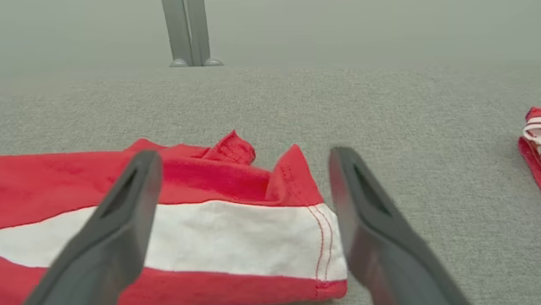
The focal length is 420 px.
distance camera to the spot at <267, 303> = 222 millimeters
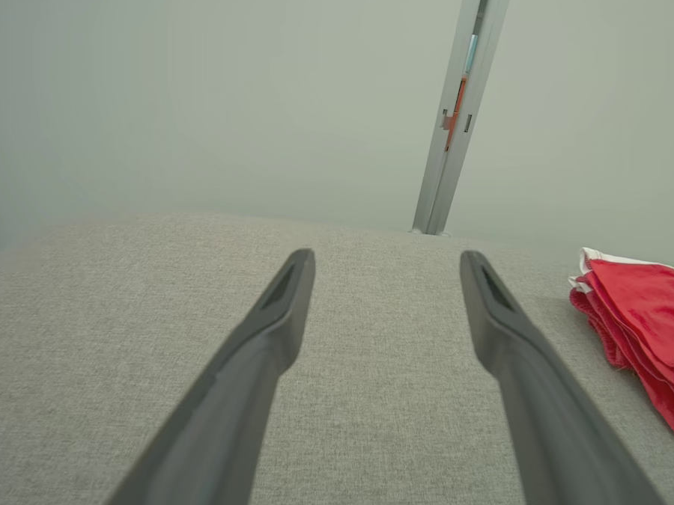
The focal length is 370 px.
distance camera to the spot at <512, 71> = 646 millimeters
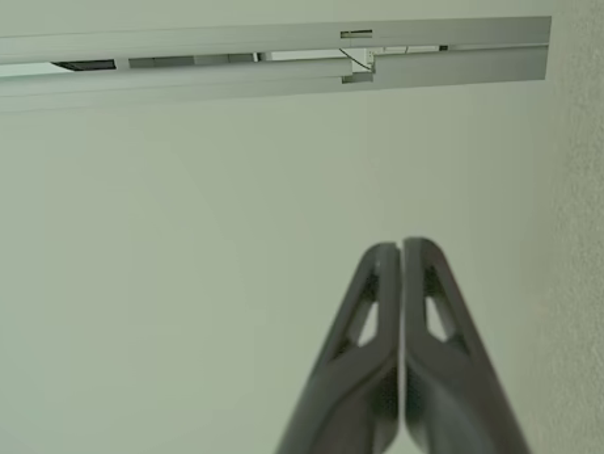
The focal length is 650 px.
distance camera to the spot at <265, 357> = 988 millimeters
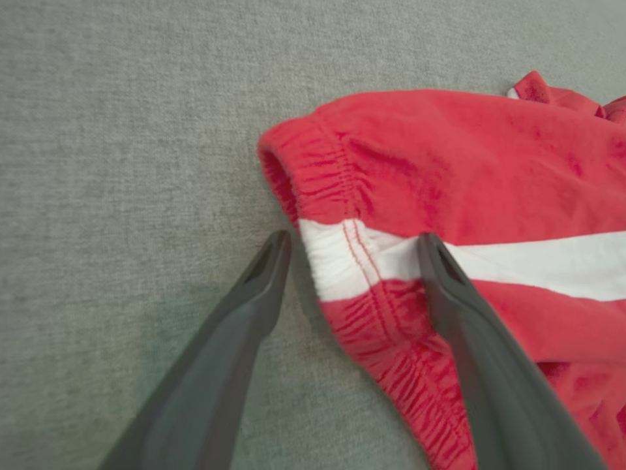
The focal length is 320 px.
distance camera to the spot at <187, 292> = 101 millimeters
